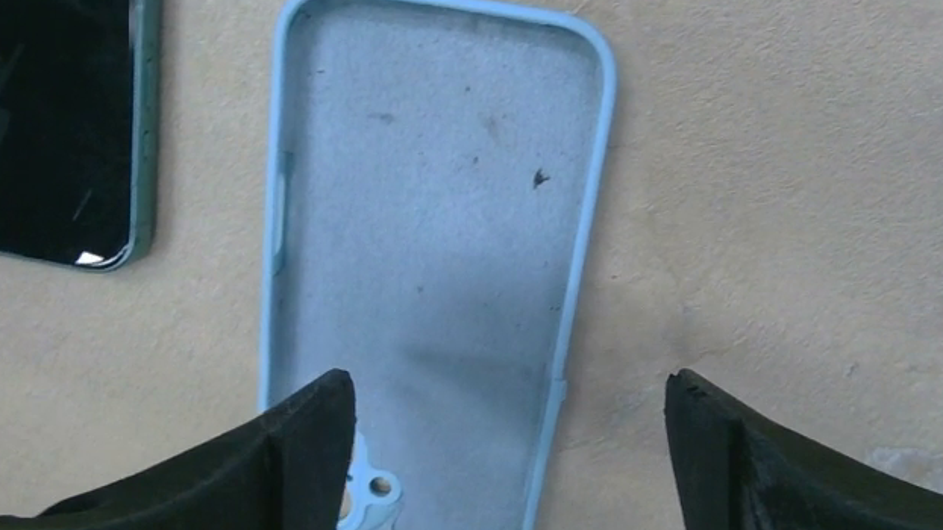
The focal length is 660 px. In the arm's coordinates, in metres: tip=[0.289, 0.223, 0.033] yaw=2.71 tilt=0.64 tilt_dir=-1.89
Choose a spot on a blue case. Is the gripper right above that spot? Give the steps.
Blue case: pixel (438, 229)
Where the gripper would land: (518, 352)
Gap right in the image ≈ -0.019 m
Gap up in the image ≈ 0.032 m
Image right, in the arm's axes = (cos(yaw), sin(yaw)) = (cos(2.71), sin(2.71)) = (-0.908, 0.418)
Image up, in the arm's axes = (-sin(yaw), cos(yaw)) = (-0.418, -0.908)
Move = gap right × image right + gap up × image up = -0.019 × (-0.908, 0.418) + 0.032 × (-0.418, -0.908) = (0.004, -0.037) m
New position = tip + move = (0.289, 0.223) + (0.004, -0.037) = (0.293, 0.186) m
Distance to move = √(0.004² + (-0.037)²) = 0.037 m
Lined up (within 0.02 m)? 0.037 ≥ 0.02, so no
